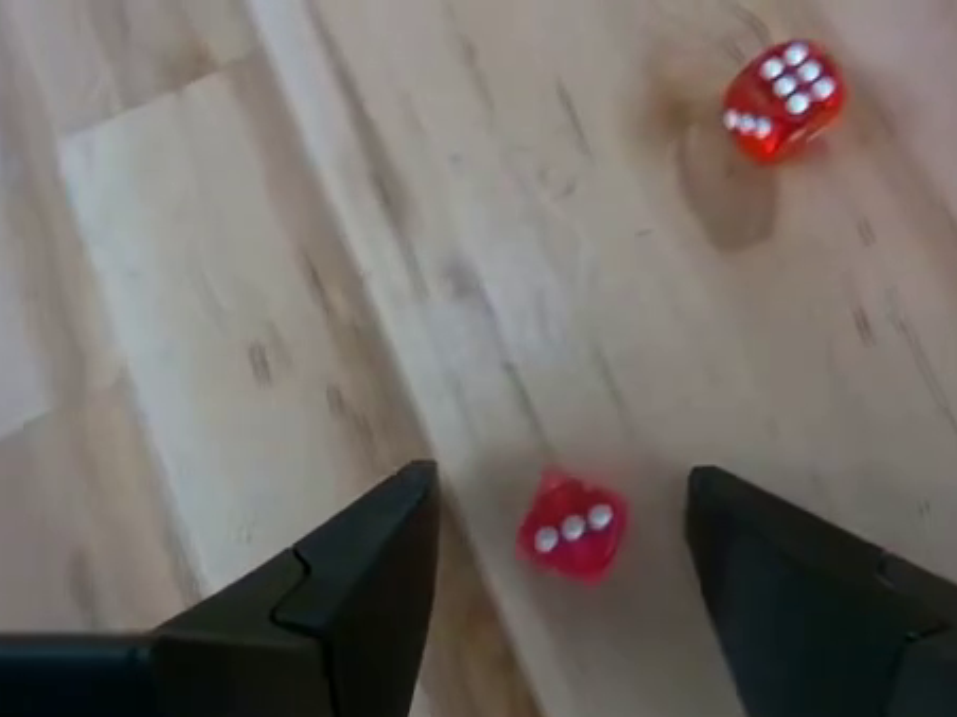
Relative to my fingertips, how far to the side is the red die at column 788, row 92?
Right 34mm.
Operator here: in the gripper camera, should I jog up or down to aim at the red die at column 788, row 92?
Up.
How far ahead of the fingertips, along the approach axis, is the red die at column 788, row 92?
19mm.
